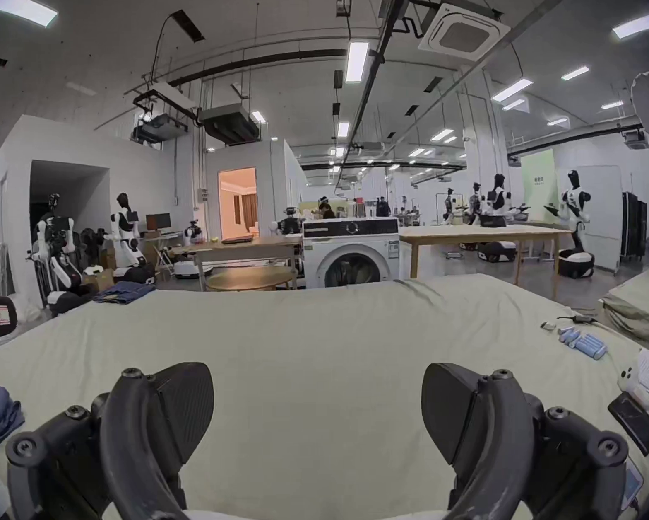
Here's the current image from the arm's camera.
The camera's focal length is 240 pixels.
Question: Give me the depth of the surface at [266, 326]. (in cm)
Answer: 65.6 cm, roughly.

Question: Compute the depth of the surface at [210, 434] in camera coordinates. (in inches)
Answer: Looks like 10.4 in.

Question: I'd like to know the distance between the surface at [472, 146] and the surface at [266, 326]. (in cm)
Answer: Estimated: 718.0 cm.

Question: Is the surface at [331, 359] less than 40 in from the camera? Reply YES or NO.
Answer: YES

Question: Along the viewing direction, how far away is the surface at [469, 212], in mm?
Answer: Around 5083 mm.

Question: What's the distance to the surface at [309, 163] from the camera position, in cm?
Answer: Maybe 824.5 cm.

